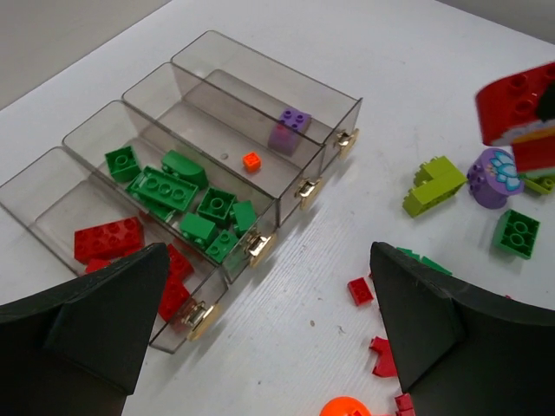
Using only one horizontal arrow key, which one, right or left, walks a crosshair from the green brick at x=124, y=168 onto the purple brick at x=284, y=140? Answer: Right.
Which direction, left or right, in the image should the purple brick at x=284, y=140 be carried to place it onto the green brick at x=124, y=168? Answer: Left.
